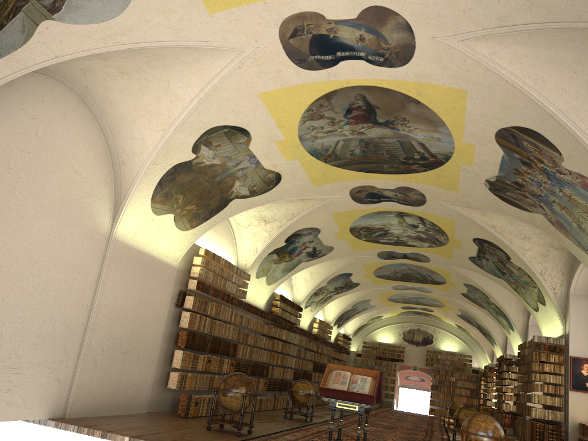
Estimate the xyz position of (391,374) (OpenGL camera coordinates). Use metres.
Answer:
(7.66, -11.33, -40.07)

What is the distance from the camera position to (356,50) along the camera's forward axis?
9392 mm

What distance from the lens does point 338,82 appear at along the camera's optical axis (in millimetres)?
10487

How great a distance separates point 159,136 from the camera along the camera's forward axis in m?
11.3

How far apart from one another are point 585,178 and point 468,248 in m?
9.54

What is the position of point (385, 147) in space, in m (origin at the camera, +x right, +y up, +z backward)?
(2.35, 2.13, -13.07)

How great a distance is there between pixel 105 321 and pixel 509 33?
10069 millimetres

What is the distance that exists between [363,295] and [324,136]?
2067cm

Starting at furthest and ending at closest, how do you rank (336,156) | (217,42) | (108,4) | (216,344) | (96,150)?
(216,344) > (336,156) > (96,150) > (217,42) > (108,4)

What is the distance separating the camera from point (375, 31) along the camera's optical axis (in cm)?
878

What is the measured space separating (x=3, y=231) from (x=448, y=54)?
8.43 m

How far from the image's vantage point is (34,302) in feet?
32.3

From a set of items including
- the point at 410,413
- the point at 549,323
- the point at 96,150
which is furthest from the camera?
the point at 410,413

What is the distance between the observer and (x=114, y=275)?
39.5ft

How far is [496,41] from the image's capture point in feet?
26.5

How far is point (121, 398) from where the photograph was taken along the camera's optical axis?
12.6 metres

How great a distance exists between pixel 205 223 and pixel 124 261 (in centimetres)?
311

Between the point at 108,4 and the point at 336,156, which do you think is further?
the point at 336,156

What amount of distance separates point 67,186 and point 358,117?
6524mm

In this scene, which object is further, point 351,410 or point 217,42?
point 351,410

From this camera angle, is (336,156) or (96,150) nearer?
(96,150)

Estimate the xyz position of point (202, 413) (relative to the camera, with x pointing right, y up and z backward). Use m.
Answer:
(-2.65, -5.29, -14.76)

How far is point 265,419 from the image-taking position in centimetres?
1691
